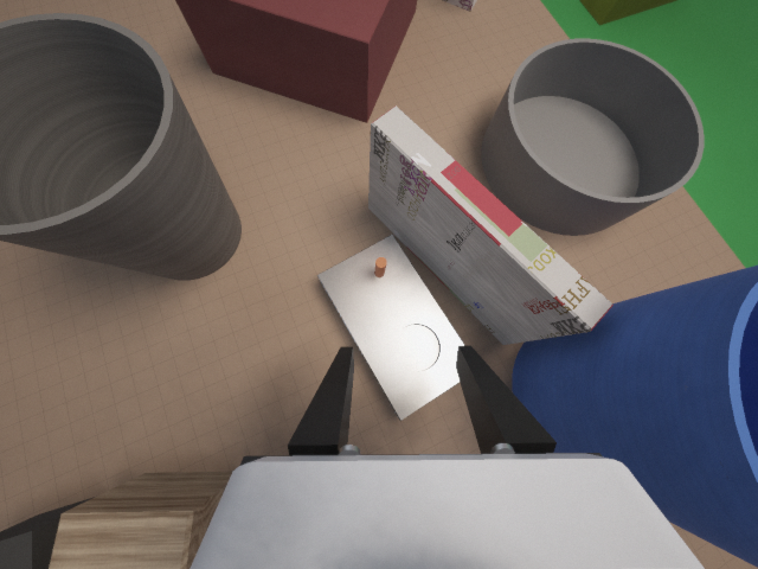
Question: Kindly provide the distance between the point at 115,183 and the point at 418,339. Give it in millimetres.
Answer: approx. 187 mm

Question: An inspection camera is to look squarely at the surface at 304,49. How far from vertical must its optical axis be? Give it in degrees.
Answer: approx. 90 deg

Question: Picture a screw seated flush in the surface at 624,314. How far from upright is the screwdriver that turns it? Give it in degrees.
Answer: approx. 89 deg

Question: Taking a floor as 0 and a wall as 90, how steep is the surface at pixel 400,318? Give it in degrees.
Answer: approx. 0 deg

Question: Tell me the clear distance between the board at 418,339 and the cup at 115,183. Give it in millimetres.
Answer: approx. 54 mm

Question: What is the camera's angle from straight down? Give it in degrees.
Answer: approx. 15 deg

